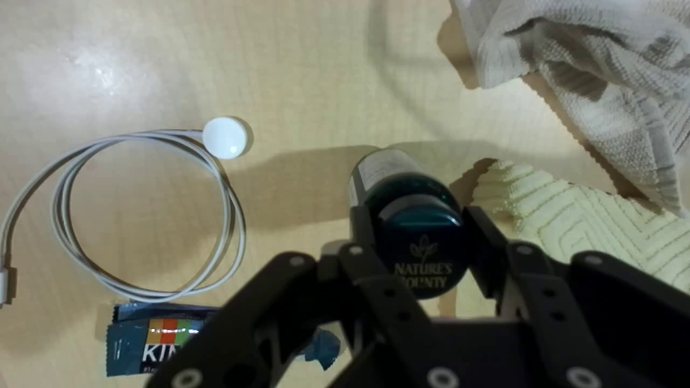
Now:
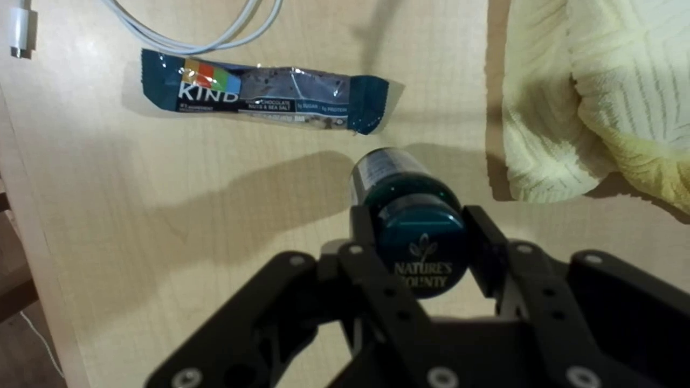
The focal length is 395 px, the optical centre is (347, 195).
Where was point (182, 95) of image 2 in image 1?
[146, 357]
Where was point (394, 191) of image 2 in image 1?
moved
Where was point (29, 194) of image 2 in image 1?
out of view
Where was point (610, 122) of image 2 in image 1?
out of view
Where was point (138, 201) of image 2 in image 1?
out of view
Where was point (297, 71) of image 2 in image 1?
hidden
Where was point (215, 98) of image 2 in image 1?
hidden
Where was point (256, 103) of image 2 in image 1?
hidden
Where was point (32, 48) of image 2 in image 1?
[12, 295]
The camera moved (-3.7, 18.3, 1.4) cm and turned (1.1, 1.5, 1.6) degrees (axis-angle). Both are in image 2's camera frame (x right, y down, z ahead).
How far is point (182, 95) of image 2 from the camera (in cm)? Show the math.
Match in image 1: (146, 357)
Lens distortion: small
Corrected for the turn = (146, 357) rotated by (-1.1, -1.5, -1.6) degrees = (136, 374)
Shift in y = 374 − 95 = 279 px
Pixels from centre = 374 − 195 = 179 px
Depth = (focal length × move down − pixels from centre × move ahead) / shift = (395 × 18.3 − 179 × 1.4) / 279 = (7228.5 − 250.6) / 279 = 6977.9 / 279 = 25.0 cm
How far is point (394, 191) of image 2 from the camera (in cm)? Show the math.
Match in image 1: it moved, so can't triangulate
Estimated depth ≈ 16.7 cm
